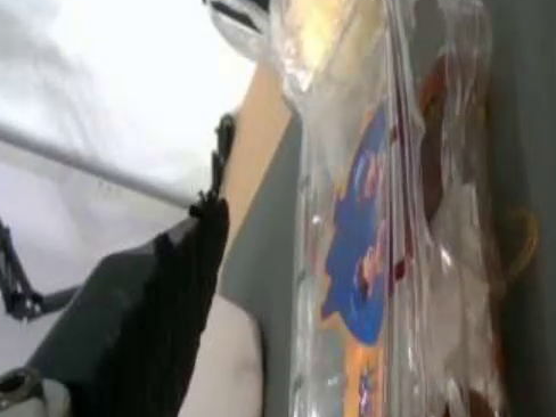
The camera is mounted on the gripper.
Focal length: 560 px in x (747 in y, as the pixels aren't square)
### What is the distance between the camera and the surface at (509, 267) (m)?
I'd estimate 0.167 metres.

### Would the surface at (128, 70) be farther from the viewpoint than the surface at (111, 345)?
yes

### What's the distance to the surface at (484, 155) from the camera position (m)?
About 0.188 metres from the camera.

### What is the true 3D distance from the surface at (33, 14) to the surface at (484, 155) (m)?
Just about 0.789 metres.

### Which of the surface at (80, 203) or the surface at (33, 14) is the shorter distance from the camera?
That's the surface at (33, 14).

